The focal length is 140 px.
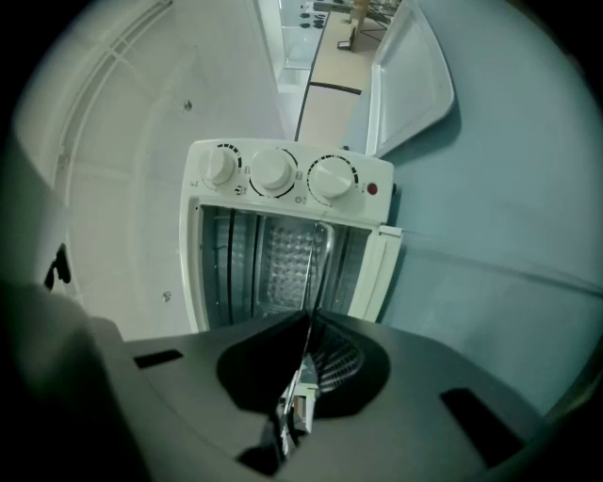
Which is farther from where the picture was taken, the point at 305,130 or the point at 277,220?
the point at 305,130

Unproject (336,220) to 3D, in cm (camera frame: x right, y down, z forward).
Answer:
(3.1, -2.0, 14.9)

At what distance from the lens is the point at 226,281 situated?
22.3cm

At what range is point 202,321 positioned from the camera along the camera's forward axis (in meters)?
0.172

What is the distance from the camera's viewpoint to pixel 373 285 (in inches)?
5.58

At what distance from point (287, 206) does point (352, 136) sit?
459 millimetres

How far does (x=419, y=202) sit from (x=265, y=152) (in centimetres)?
16.3

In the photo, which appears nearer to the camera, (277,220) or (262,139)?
(262,139)

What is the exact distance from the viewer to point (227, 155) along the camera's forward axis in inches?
4.81

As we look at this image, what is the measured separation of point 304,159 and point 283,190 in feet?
0.128

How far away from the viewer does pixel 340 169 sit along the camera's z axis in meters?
0.123

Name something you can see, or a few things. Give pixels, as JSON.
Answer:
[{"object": "baking tray", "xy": [411, 75]}]

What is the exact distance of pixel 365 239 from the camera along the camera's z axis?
7.46 inches

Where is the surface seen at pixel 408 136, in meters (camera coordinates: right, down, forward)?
(0.110, -0.114, 0.115)

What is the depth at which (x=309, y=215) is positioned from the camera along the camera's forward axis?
0.146 metres

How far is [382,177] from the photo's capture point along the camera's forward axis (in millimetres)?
135

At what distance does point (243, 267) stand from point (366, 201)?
0.328 meters

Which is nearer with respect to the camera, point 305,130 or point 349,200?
point 349,200
